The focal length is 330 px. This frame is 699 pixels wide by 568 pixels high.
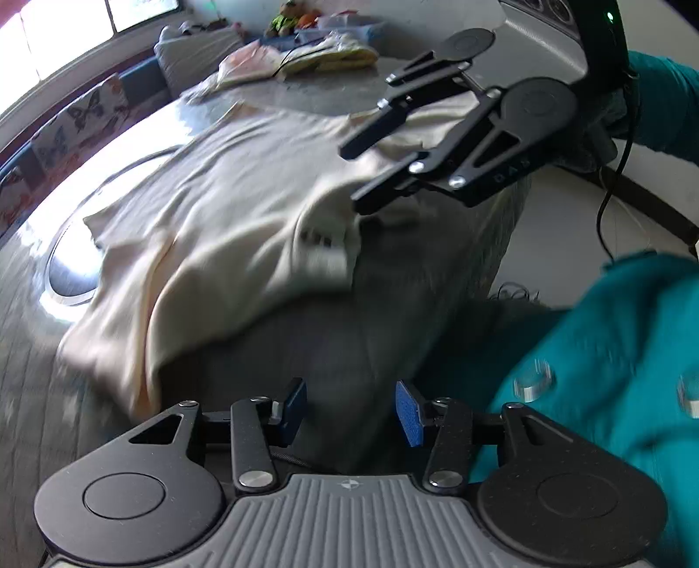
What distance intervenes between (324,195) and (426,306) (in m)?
0.105

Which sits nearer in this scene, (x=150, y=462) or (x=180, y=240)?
(x=150, y=462)

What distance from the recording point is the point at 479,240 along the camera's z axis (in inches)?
9.14

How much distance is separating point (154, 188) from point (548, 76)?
388mm

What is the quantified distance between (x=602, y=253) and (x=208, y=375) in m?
1.453

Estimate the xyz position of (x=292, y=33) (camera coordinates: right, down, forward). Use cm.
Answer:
(-37.6, -170.0, 147.2)

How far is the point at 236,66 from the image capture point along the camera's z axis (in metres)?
0.495

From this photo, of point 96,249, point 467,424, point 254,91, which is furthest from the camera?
point 254,91

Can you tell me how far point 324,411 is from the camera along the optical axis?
165mm

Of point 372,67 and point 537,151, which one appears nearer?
point 537,151

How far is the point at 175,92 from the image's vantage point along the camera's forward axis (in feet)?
4.616

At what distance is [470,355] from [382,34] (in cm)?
184.4

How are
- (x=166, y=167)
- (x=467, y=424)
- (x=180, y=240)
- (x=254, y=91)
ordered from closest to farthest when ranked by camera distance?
1. (x=467, y=424)
2. (x=180, y=240)
3. (x=166, y=167)
4. (x=254, y=91)

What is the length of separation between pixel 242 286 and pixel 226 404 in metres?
0.072

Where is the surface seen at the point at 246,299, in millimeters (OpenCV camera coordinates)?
(-64, -4, 191)

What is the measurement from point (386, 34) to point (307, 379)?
194.5cm

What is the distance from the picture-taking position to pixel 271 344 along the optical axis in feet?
0.620

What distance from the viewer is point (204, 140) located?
1.174ft

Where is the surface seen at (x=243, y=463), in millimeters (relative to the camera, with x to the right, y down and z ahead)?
(-24, 35, 63)

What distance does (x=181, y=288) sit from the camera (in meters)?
0.176

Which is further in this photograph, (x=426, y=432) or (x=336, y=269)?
(x=336, y=269)

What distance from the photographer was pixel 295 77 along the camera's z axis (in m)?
0.497

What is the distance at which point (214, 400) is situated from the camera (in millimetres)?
170
